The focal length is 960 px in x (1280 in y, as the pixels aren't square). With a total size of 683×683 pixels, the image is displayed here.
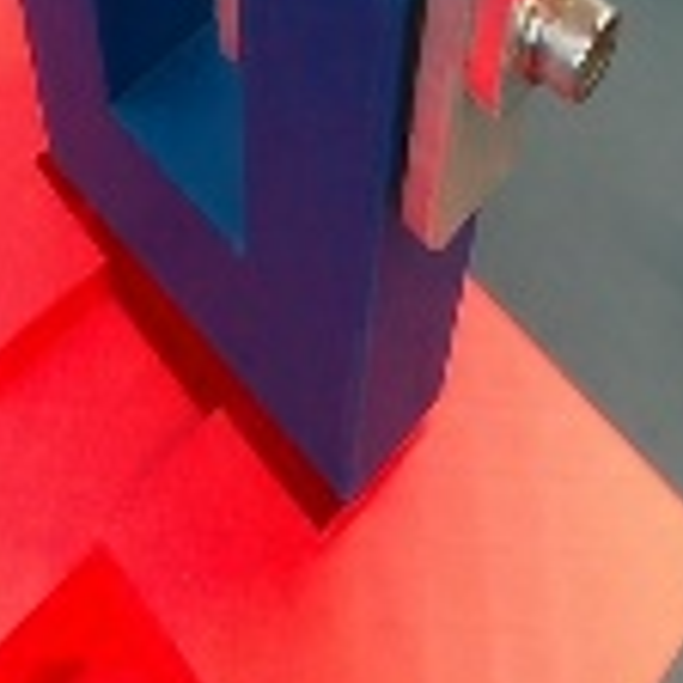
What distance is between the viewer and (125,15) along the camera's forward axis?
0.610 feet

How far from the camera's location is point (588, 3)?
0.114 m

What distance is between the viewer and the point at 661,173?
1.091ft

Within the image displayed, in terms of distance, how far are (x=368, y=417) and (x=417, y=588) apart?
3.5 cm

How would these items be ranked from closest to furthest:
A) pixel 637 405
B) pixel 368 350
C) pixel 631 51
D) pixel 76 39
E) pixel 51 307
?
pixel 368 350, pixel 76 39, pixel 51 307, pixel 637 405, pixel 631 51

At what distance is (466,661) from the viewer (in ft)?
0.625

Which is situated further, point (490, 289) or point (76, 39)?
point (490, 289)

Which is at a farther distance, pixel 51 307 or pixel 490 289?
pixel 490 289

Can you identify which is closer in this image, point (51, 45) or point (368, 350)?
point (368, 350)

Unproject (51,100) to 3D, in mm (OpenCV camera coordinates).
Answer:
(-66, -41, 212)

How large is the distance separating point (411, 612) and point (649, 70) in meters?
0.224

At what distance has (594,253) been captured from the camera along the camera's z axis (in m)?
0.313

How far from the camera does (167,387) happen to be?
0.221m

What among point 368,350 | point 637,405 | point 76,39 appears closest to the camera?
point 368,350

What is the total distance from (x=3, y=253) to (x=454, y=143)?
13.2 cm

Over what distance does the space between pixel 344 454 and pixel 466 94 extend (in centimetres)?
7.3

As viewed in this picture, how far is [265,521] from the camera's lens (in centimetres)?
19.8

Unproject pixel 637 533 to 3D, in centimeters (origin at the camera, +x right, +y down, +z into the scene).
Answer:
(6.3, 3.1, 20.7)

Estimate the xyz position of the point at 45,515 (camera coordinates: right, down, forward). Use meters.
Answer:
(-0.063, 0.028, 0.203)

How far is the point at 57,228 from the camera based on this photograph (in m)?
0.225

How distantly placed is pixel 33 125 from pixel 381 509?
115mm

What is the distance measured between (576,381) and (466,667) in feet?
0.382

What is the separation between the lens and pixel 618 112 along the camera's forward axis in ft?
1.129
